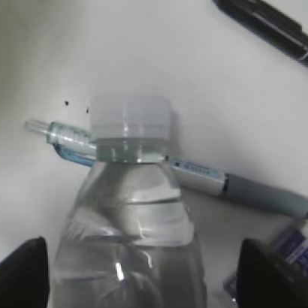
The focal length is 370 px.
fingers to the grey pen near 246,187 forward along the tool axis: 2.1 inches.
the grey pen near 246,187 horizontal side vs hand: Right.
